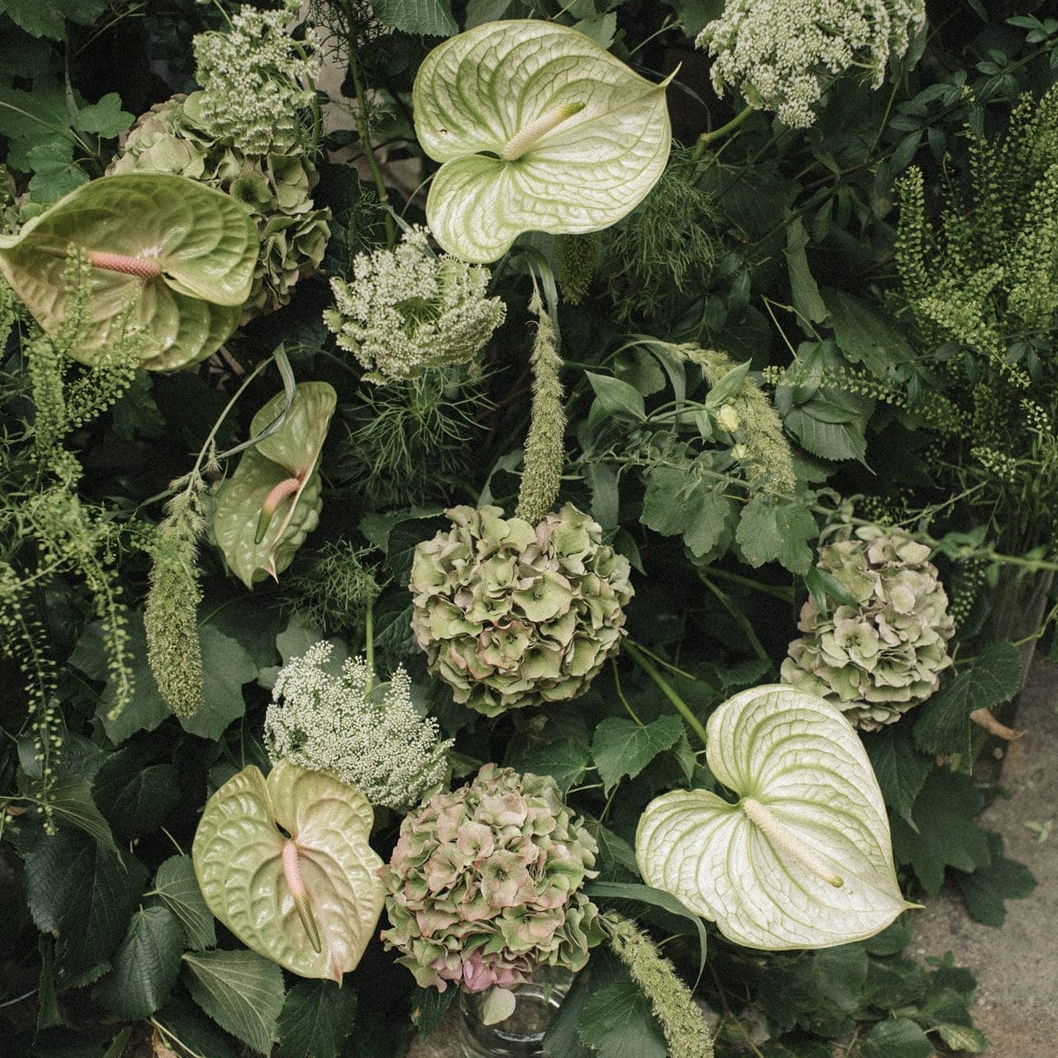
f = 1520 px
depth of the green anthurium flower @ [136, 267]
In cm, please.
=> roughly 84.1 centimetres
distance from camera to the white anthurium flower @ [778, 828]? In cm, please.
=> roughly 87.9 centimetres
For the log: distance between the white anthurium flower @ [778, 828] and the green anthurium flower @ [136, 267]? In cm, please.
=> roughly 48.3 centimetres
distance camera the point at [472, 535]
In cm, please.
=> roughly 89.2 centimetres
What's the distance from my viewpoint to the point at [204, 972]? In cm, please.
=> roughly 95.5 centimetres
What depth would a depth sensor at the camera report for the point at [77, 657]? In cm, please.
=> roughly 93.2 centimetres
Depth to the point at [531, 601], please. In cm, please.
=> roughly 86.2 centimetres
